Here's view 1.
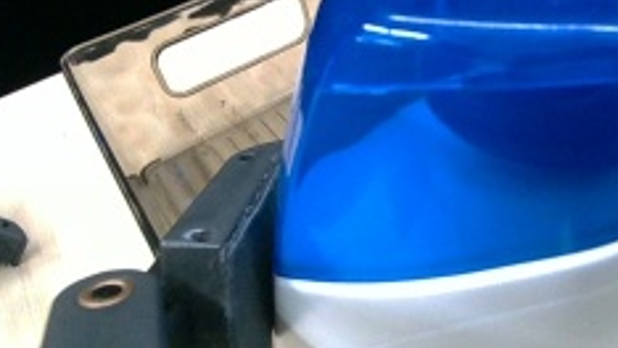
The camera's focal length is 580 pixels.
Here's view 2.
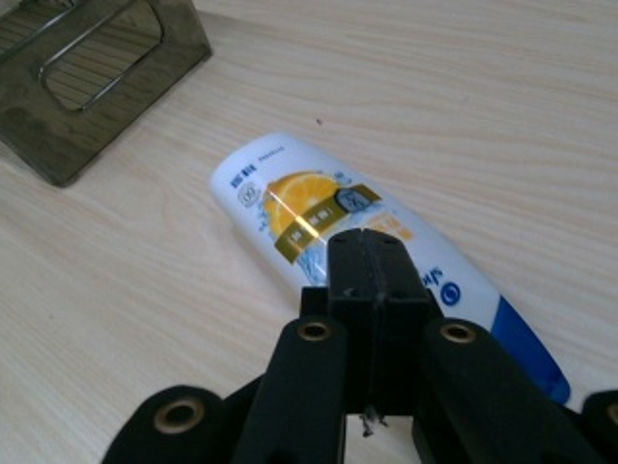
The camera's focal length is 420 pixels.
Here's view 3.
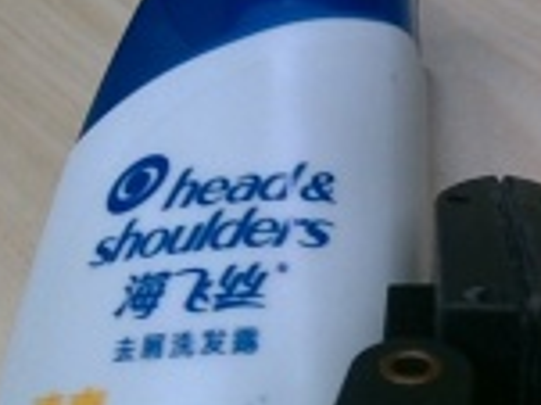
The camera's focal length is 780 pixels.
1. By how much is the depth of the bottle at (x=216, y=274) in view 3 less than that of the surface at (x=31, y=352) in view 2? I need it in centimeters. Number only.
10.7
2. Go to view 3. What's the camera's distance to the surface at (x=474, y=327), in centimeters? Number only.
7.2
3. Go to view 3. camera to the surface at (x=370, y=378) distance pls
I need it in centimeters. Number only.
6.8
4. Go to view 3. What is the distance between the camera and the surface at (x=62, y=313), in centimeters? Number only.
10.8
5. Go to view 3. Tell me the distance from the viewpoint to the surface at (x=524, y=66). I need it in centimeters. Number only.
14.1
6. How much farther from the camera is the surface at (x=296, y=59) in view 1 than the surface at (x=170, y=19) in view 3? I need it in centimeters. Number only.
20.5
